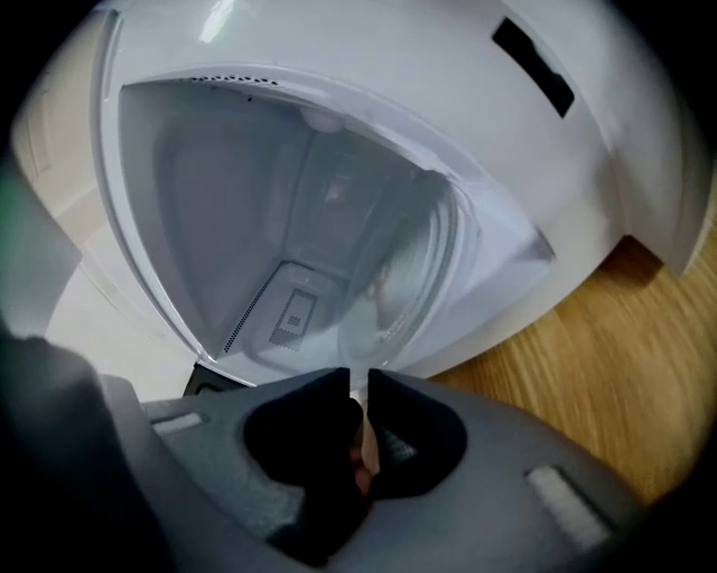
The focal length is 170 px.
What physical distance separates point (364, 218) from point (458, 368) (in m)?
0.266

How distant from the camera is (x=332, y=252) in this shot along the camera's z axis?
1.171 feet

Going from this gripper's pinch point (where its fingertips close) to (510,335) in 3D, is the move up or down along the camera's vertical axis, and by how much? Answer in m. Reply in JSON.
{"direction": "up", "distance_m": 0.025}

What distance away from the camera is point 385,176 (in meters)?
0.230

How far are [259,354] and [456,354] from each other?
0.265 metres

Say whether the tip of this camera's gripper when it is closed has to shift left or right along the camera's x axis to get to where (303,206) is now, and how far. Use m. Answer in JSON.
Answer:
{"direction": "left", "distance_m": 0.095}

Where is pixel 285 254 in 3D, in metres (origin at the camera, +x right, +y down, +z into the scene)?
(-0.167, -0.069, 0.356)

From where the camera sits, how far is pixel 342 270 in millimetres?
391

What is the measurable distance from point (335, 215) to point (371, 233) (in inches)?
2.93

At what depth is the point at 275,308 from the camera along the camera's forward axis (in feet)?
0.999

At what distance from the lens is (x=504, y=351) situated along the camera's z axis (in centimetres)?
8.6

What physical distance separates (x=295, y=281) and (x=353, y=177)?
245 millimetres

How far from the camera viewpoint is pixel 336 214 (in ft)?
0.952

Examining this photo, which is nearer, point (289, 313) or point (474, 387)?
point (474, 387)

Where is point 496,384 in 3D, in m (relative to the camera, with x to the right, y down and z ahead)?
(0.088, 0.064, 0.082)

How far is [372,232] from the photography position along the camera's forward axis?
0.310 metres

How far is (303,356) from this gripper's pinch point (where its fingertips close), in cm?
19.9

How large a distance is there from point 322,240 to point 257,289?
15.8cm

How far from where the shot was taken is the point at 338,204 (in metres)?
0.275

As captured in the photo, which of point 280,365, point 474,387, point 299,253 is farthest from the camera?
point 299,253

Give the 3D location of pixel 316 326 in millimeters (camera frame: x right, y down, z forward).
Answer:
(-87, 82, 327)

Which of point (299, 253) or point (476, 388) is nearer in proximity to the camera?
point (476, 388)

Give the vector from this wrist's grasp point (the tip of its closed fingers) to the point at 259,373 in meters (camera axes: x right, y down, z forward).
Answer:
(-0.140, 0.075, 0.103)

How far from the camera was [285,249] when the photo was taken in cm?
34.8

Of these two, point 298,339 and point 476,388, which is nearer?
point 476,388

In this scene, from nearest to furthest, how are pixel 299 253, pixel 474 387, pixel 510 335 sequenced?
pixel 510 335
pixel 474 387
pixel 299 253

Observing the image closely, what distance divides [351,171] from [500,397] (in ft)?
0.998
